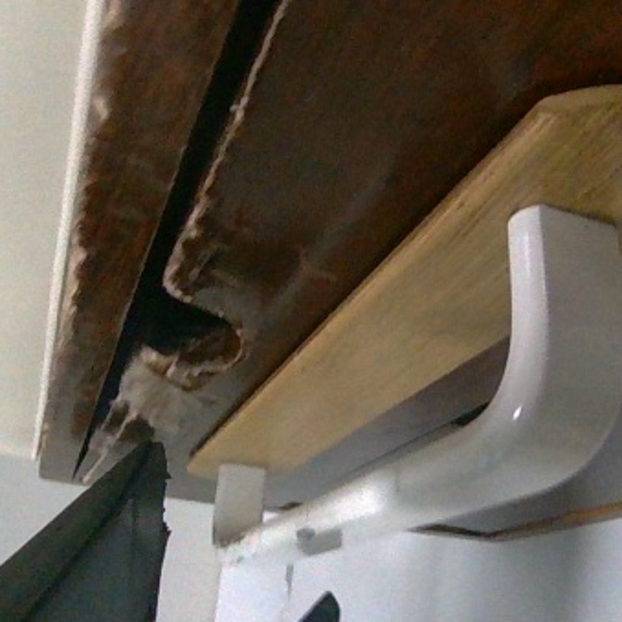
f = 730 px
Give the end-effector-frame move to the handle at (567,366), all three parts. (in metres) 0.01 metres right; 0.02 metres up; 0.01 metres back.
